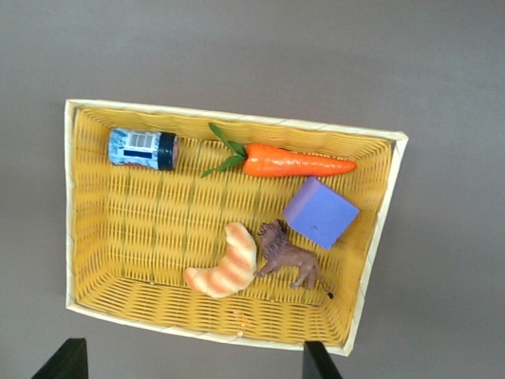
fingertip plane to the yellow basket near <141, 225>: 36.0 cm.
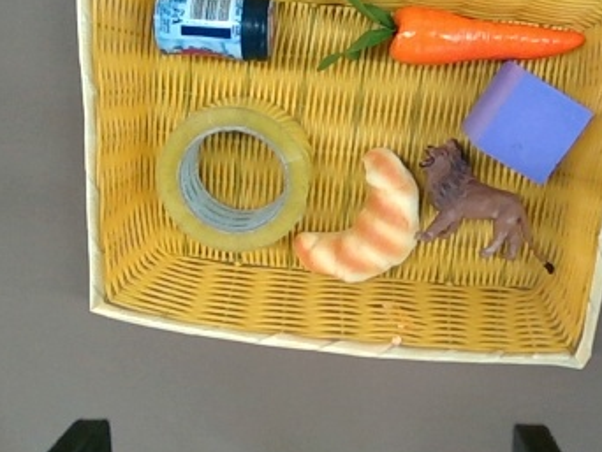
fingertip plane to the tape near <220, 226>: 36.1 cm.
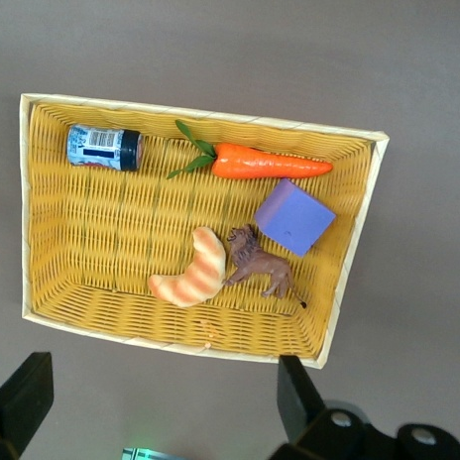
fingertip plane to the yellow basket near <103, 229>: 34.8 cm.
